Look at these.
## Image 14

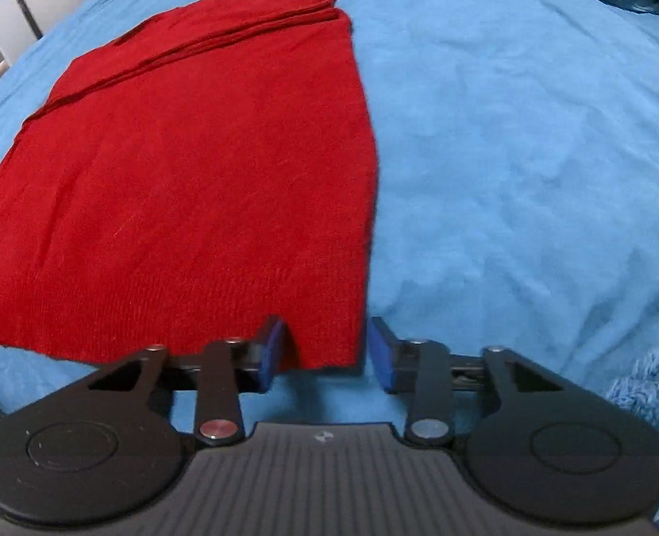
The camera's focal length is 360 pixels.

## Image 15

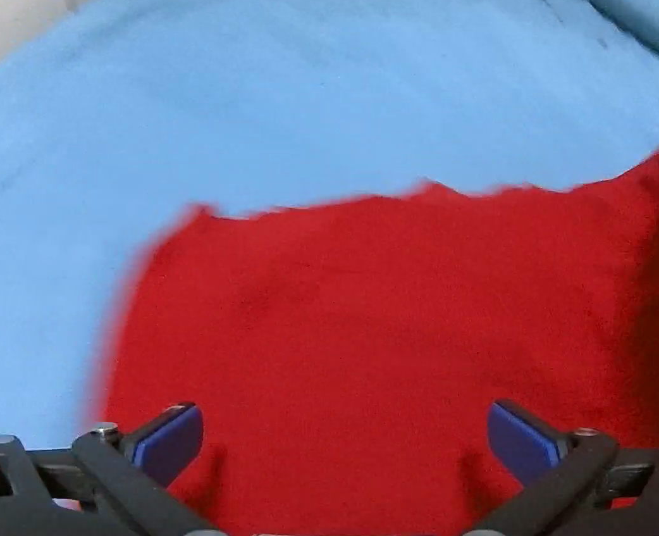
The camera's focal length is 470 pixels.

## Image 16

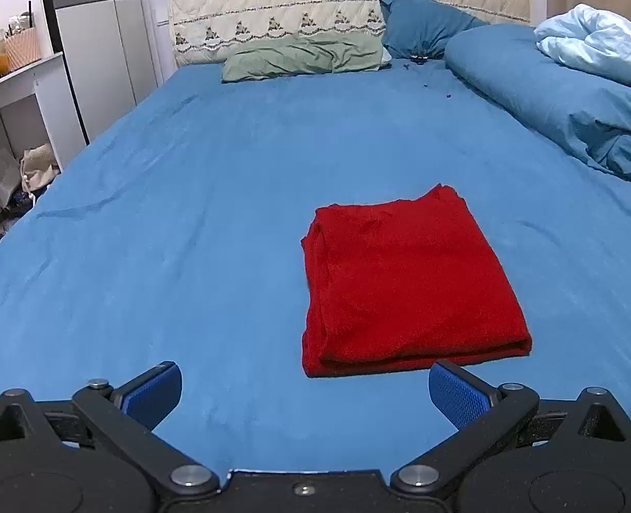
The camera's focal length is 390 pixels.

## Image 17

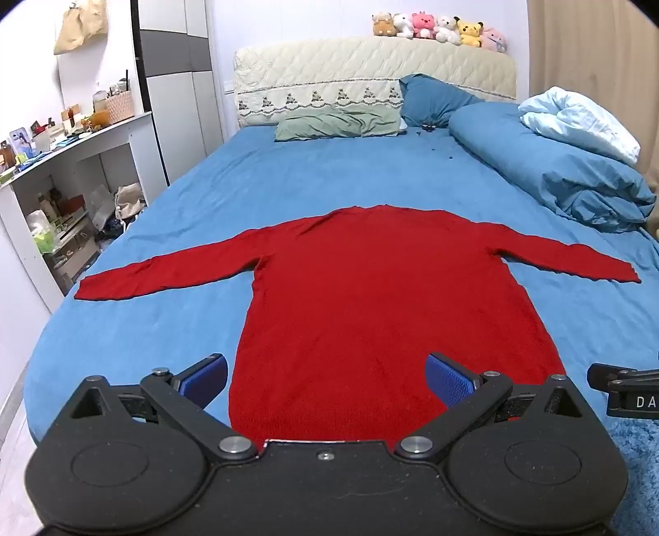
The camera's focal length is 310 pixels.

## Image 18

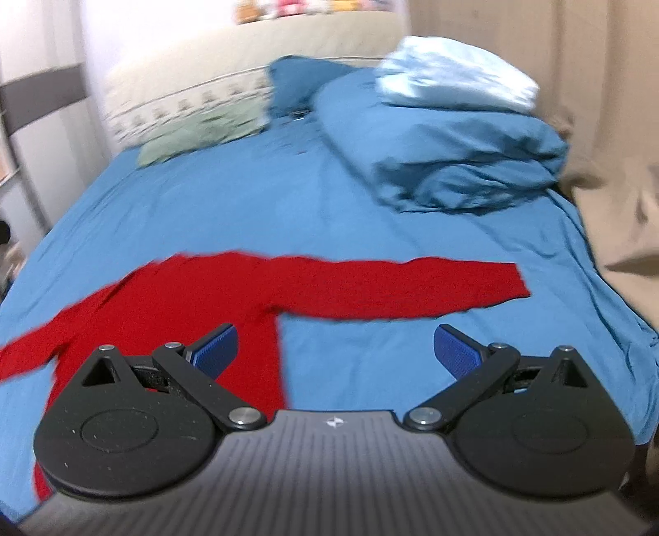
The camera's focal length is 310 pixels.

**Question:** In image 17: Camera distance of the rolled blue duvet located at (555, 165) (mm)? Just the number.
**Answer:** 581

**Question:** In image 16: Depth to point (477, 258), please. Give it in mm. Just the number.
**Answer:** 297

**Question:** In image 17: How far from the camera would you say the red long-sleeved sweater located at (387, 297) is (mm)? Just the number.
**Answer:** 306

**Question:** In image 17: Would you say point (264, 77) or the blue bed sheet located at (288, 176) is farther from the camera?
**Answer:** point (264, 77)

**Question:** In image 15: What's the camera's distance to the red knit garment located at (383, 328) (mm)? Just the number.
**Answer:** 222

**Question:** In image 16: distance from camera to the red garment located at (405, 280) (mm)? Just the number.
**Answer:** 281

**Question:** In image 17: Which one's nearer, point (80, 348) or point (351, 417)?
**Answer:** point (351, 417)

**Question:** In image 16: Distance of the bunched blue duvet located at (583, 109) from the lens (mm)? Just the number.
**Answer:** 589

